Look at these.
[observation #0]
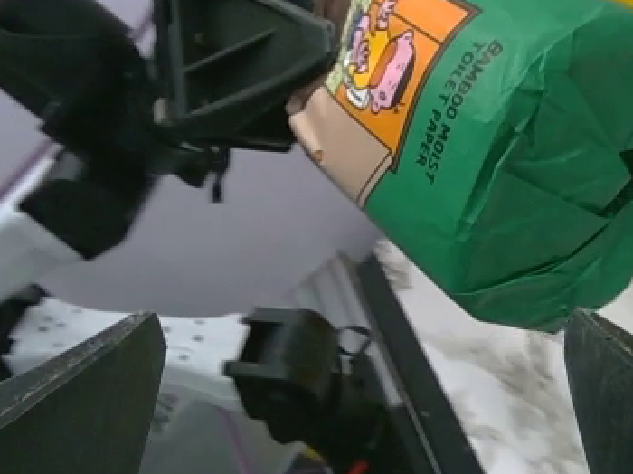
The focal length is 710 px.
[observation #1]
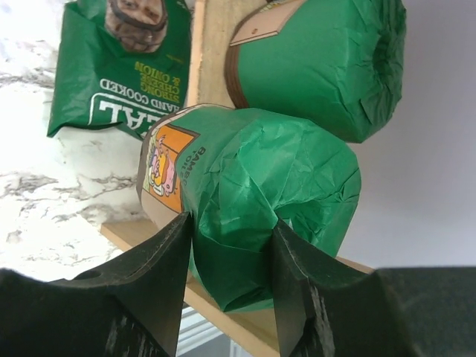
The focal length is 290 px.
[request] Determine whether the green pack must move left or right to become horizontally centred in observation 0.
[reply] left
